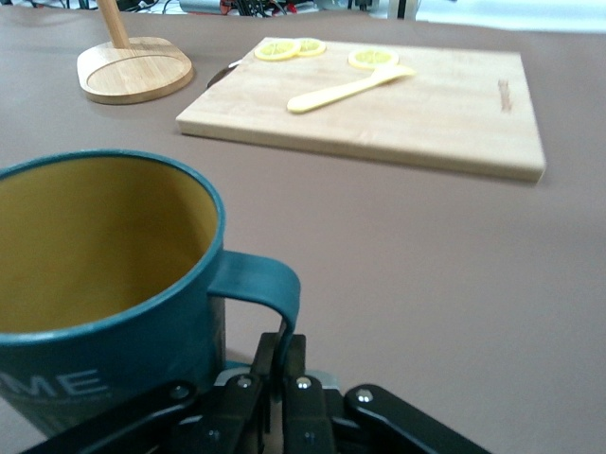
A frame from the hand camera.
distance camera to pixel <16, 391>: 9.3cm
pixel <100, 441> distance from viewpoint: 9.0cm
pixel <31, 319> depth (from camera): 13.6cm
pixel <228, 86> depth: 40.3cm
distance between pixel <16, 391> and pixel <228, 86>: 36.9cm
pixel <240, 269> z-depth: 11.4cm
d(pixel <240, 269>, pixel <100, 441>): 5.6cm
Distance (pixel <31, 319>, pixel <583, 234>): 31.8cm
